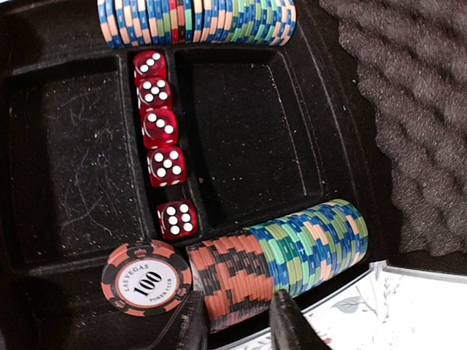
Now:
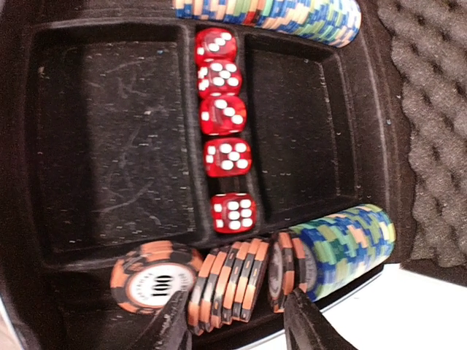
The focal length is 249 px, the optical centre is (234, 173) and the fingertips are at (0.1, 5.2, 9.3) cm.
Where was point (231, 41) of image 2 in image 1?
[160, 60]
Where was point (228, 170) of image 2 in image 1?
[162, 177]
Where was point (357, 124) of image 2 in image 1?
[311, 117]
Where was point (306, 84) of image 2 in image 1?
[253, 87]
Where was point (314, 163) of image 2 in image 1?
[270, 164]
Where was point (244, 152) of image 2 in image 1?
[176, 158]
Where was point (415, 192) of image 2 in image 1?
[392, 178]
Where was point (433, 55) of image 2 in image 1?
[378, 28]
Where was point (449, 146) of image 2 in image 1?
[415, 118]
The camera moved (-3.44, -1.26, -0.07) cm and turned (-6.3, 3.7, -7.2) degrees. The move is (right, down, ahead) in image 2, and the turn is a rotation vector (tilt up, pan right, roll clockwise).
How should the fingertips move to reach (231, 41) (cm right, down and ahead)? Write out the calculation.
Same point in image 1: (160, 60)
Lens distortion: too large to triangulate
Depth by eye ≈ 10.4 cm
Right of the camera ≈ -0.1 cm
Down from the camera ≈ -6.1 cm
Offset = (right, down, depth) − fingertips = (-0.1, -6.1, 10.4) − (0.1, 5.2, 9.3) = (-0.2, -11.3, 1.1) cm
Would closing now pinch that exact spot? no
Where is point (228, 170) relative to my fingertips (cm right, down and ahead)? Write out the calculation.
Same point in image 1: (162, 177)
Lens distortion: small
With the camera's turn undone = (162, 177) rotated by (6.3, -3.7, 7.2) degrees = (146, 139)
Disparity in x = 146 − 228 = -82 px
Pixels from centre = 146 − 234 = -88 px
Depth = (focal length × move right − pixels from centre × move ahead) / disparity = (249 × (-3.44) − (-88) × (-0.07)) / (-82) = (-856.56 − 6.16) / (-82) = -862.72 / (-82) = 10.5 cm
Right of the camera = (x − centre x) × depth / focal length = (228 − 234) × 10.5 / 249 = -0.3 cm
Down from the camera = (y − centre y) × depth / focal length = (170 − 173) × 10.5 / 249 = -0.1 cm
Offset = (right, down, depth) − fingertips = (-0.3, -0.1, 10.5) − (0.1, 5.2, 9.3) = (-0.4, -5.3, 1.2) cm
Would closing now pinch that exact spot? no
